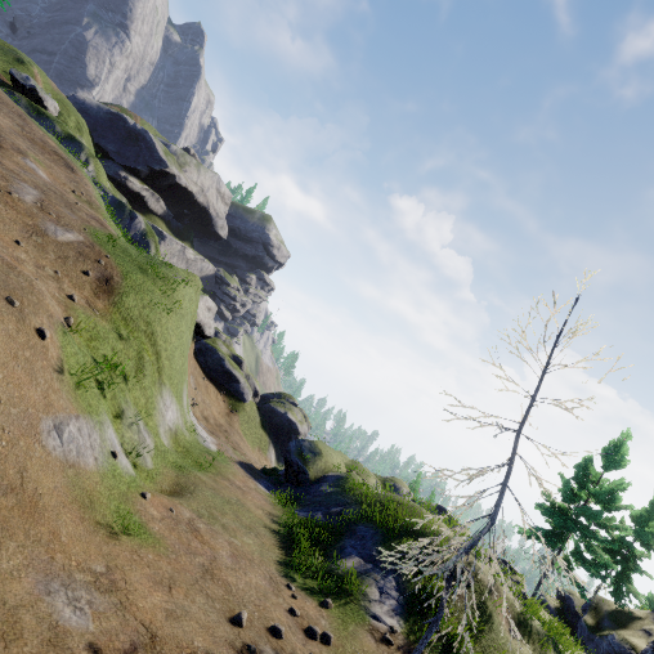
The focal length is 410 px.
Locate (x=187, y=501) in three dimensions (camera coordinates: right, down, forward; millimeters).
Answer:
(-3967, 5000, 11559)

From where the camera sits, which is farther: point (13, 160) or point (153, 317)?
point (13, 160)

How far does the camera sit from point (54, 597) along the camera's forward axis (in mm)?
5299

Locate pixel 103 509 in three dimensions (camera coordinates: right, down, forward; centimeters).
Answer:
(-435, 358, 797)

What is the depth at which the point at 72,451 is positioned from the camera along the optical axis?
325 inches

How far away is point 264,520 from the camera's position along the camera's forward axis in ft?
45.7

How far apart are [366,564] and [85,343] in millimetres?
10693

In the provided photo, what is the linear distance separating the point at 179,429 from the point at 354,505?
8144 mm

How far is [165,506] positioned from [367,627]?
5.76m

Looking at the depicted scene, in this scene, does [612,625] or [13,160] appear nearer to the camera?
[13,160]

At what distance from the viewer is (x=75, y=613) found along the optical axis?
5.28 meters

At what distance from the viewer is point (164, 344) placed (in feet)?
56.5

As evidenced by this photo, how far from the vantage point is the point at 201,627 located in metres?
6.46

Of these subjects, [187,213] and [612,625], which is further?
[187,213]

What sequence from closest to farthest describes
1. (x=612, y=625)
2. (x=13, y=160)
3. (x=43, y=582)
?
(x=43, y=582) < (x=13, y=160) < (x=612, y=625)

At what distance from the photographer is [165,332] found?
17480 millimetres

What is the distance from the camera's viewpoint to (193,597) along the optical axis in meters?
7.13

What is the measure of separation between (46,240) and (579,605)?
4135 cm

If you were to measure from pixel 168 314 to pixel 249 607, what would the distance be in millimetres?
12687

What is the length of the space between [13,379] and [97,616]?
4444 mm

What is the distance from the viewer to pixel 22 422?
727 cm

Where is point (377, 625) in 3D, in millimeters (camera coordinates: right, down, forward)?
(1251, 7354, 9678)

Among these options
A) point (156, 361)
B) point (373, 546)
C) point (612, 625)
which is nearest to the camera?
point (373, 546)
